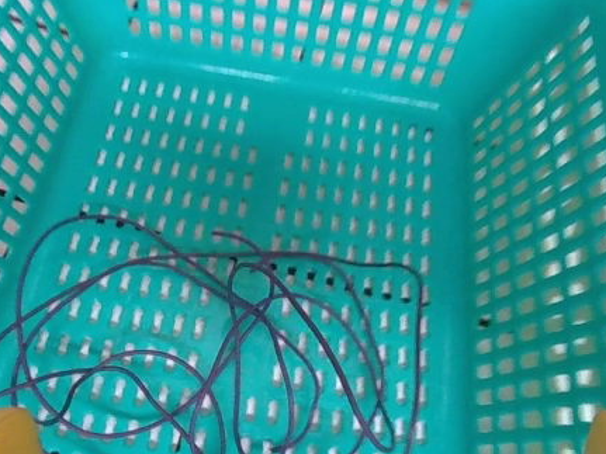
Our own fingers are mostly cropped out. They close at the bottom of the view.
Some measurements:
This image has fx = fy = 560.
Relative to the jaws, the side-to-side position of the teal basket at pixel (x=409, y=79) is 5.2 cm right.
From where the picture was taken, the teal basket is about 29.3 cm away.
